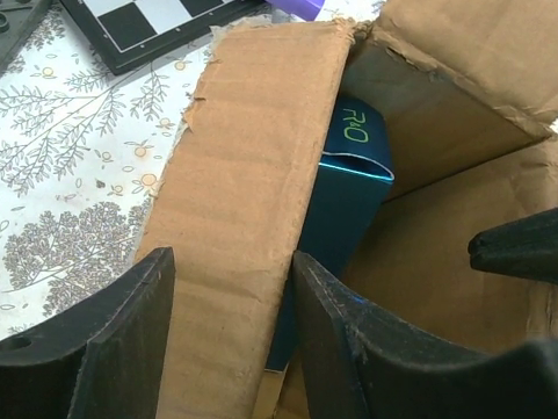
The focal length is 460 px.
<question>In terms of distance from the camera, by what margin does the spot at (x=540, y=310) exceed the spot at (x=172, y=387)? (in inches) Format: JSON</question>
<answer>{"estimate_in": 1.3}</answer>
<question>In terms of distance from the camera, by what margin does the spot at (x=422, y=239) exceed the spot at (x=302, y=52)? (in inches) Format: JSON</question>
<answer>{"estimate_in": 2.4}</answer>
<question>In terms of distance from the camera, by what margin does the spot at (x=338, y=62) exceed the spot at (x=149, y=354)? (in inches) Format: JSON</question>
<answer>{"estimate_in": 2.6}</answer>
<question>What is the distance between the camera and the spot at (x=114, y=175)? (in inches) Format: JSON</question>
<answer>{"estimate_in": 13.4}</answer>
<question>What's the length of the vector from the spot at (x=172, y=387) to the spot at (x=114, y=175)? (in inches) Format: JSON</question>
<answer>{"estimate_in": 9.3}</answer>
